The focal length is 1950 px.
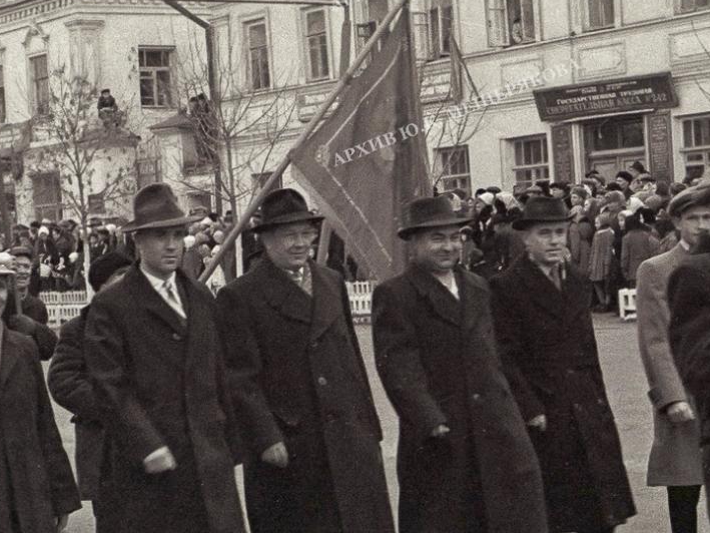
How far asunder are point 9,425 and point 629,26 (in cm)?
2715

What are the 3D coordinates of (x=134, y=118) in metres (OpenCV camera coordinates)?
(-5.06, -3.39, 44.65)

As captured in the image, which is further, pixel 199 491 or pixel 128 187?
pixel 128 187

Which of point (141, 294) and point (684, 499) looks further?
point (684, 499)

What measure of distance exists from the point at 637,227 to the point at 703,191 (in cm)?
1902

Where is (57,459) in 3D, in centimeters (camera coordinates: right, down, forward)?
(-104, 67, 679)

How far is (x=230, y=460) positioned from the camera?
22.7ft

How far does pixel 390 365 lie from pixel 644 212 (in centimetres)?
1671

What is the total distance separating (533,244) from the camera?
26.4 ft

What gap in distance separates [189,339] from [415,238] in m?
1.32

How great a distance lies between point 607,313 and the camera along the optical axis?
24.8 meters

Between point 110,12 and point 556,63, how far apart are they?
13632 mm

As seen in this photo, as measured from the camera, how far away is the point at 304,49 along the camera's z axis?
39.9 meters

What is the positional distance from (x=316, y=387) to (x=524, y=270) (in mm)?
1192

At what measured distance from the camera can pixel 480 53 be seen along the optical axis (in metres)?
36.5

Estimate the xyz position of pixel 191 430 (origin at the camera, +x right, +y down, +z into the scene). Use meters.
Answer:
(-0.57, 0.57, 6.81)

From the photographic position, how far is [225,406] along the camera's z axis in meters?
7.08

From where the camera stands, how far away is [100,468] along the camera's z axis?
22.4 feet

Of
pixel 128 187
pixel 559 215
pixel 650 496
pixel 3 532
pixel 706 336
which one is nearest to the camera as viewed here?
pixel 706 336

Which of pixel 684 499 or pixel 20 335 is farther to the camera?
pixel 684 499

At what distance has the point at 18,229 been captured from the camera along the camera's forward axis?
34.3 m

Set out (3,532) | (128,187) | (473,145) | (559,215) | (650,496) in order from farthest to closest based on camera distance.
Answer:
(128,187), (473,145), (650,496), (559,215), (3,532)

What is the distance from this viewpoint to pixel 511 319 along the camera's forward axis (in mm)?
8046
